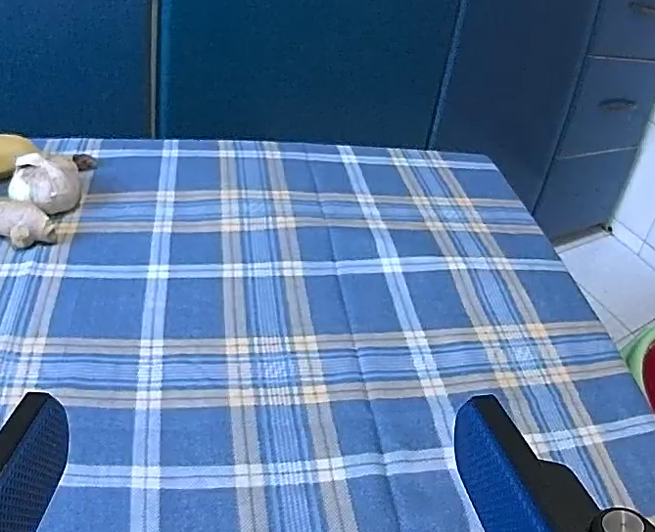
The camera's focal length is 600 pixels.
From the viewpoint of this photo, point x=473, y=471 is 10.8 cm away.
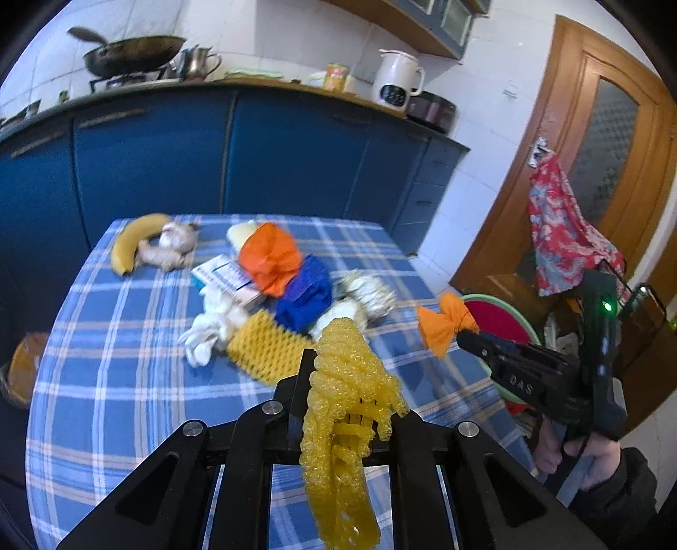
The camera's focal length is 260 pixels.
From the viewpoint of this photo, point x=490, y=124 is 100.1 cm away.
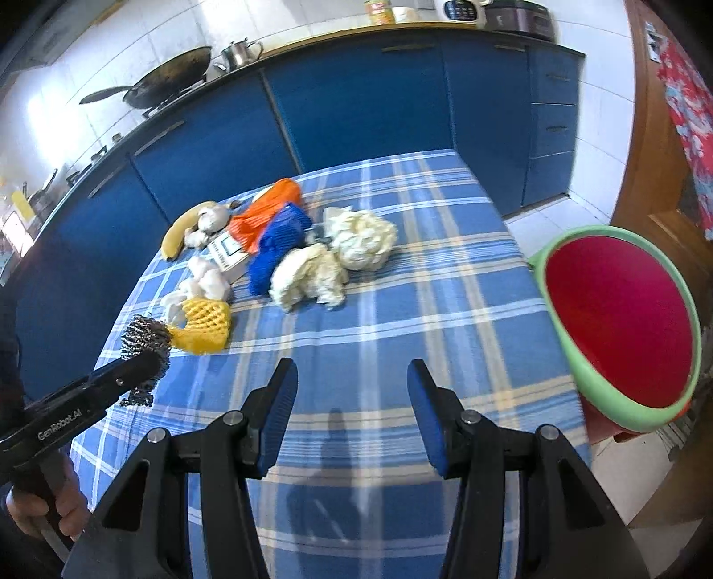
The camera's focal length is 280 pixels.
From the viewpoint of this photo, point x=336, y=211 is 22.7 cm away.
